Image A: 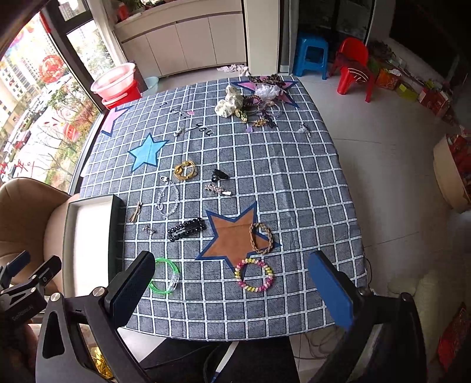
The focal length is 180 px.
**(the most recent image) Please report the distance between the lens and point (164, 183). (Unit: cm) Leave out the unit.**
41.2

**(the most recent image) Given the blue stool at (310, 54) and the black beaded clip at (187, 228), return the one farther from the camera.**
blue stool

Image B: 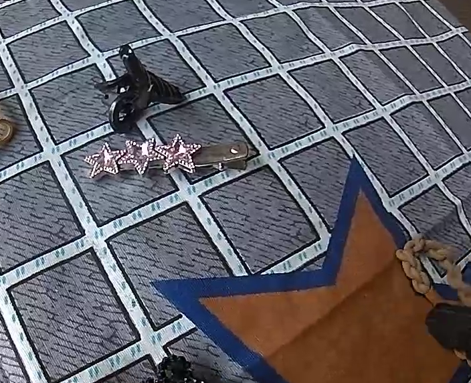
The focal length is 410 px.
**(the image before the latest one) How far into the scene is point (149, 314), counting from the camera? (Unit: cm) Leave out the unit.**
30.6

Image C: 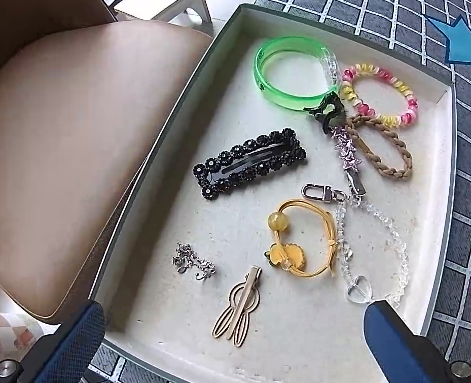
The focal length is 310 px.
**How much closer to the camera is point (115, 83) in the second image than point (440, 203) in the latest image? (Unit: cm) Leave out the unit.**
4.0

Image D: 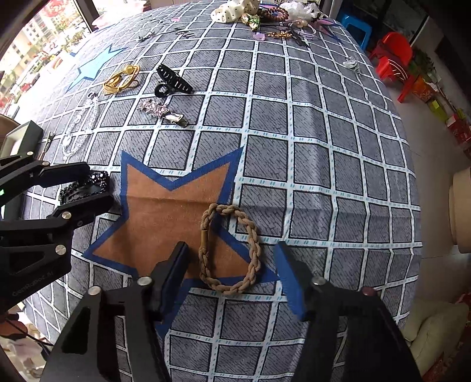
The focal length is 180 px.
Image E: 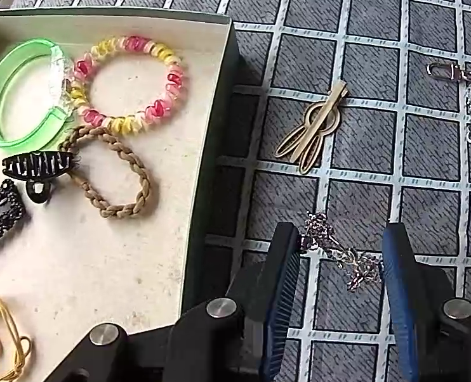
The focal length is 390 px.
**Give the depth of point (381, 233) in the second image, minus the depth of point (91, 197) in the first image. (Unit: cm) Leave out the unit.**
-21.7

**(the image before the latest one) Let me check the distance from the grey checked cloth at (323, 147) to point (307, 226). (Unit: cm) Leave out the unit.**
7.2

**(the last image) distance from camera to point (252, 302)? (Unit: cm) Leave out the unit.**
9.0

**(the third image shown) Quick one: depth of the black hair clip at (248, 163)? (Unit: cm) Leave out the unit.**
22.3

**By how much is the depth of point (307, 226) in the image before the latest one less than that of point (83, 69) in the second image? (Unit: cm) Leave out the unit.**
5.6

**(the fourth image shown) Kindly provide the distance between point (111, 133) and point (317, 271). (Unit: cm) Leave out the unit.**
22.4

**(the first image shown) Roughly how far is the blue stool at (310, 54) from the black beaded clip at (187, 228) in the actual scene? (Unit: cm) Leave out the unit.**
180.9

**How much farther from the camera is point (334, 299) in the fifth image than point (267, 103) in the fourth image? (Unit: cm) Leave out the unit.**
4.0

